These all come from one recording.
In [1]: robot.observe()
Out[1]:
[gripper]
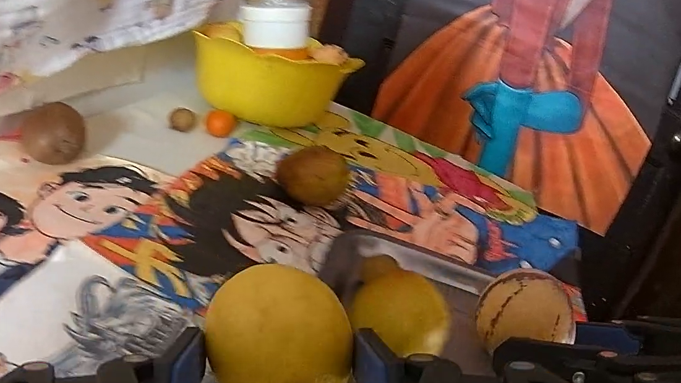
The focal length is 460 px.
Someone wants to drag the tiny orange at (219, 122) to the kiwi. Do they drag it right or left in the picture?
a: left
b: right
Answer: a
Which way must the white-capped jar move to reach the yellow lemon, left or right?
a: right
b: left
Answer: a
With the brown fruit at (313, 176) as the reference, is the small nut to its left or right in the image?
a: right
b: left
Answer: b
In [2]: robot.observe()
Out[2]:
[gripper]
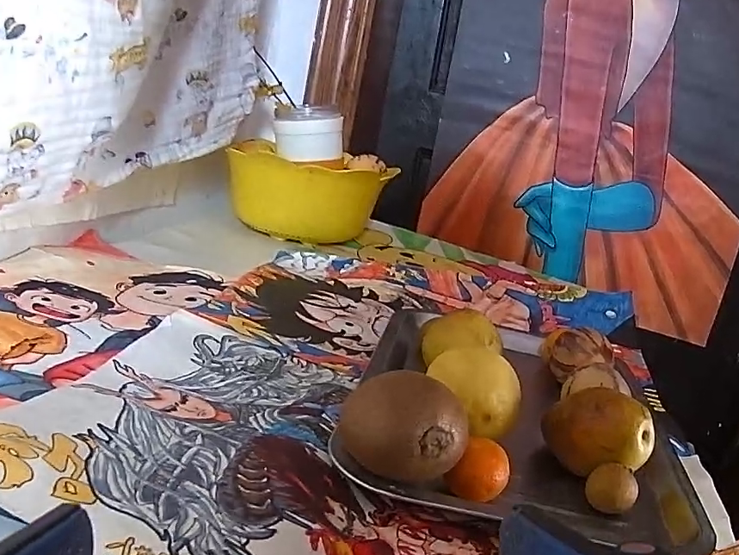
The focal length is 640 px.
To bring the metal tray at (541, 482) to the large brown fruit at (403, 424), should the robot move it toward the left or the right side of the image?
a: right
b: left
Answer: b
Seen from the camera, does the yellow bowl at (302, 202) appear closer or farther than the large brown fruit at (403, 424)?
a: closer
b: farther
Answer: b
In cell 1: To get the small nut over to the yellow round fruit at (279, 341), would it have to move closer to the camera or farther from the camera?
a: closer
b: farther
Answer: a
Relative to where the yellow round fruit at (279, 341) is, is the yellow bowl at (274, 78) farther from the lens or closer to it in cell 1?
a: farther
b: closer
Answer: a
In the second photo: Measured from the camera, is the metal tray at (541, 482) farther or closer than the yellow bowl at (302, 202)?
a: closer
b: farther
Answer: a
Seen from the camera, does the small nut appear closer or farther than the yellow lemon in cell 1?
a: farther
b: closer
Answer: a
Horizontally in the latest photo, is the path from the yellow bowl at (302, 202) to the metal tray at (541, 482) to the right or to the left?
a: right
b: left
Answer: a
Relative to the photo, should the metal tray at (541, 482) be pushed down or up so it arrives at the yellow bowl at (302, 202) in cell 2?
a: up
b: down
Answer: a
